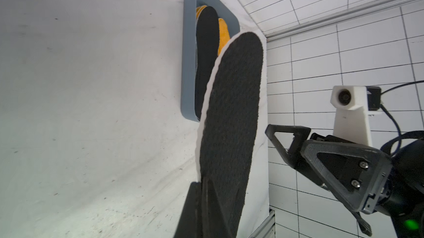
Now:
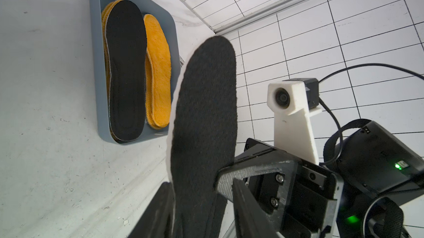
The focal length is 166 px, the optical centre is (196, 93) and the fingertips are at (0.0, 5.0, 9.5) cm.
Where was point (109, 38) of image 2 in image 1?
[197, 37]
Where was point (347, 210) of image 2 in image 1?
[407, 214]
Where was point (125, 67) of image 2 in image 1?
[205, 61]
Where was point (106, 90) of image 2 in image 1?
[194, 78]
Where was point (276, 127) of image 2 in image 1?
[336, 122]
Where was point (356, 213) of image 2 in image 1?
[415, 217]
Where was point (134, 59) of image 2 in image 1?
[210, 55]
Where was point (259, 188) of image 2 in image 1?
[337, 170]
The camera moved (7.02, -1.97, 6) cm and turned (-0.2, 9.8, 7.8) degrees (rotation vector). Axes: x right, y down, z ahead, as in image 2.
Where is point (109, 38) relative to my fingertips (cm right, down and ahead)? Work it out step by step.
In image 1: (197, 37)
Lens distortion: small
Without the rotation = (197, 37) rotated by (0.2, -9.8, -7.8) degrees = (161, 38)
Disparity in x = 161 - 109 = 52 px
Pixels from centre = 161 - 196 = -35 px
Depth = (focal length × move right - pixels from centre × move ahead) / disparity = (166 × 7.02 - (-35) × 6) / 52 = (1165.32 - (-210)) / 52 = 1375.32 / 52 = 26.4 cm
Right of the camera ≈ -14.0 cm
Down from the camera ≈ -8.3 cm
From the fingertips = (right, down, depth) - fingertips = (-14.0, -8.3, 26.4) - (0.0, 5.0, 9.5) = (-14.0, -13.3, 16.9) cm
If I closed now, would that point be between the fingertips? no
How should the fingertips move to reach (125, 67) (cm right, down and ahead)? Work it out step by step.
In image 1: (205, 61)
Lens distortion: small
Without the rotation = (205, 61) rotated by (0.2, -9.8, -7.8) degrees = (172, 61)
Disparity in x = 172 - 125 = 47 px
Pixels from centre = 172 - 196 = -24 px
Depth = (focal length × move right - pixels from centre × move ahead) / disparity = (166 × 7.02 - (-24) × 6) / 47 = (1165.32 - (-144)) / 47 = 1309.32 / 47 = 27.9 cm
Right of the camera ≈ -12.0 cm
Down from the camera ≈ -4.2 cm
From the fingertips = (right, down, depth) - fingertips = (-12.0, -4.2, 27.9) - (0.0, 5.0, 9.5) = (-12.0, -9.2, 18.4) cm
If I closed now, would that point be between the fingertips? no
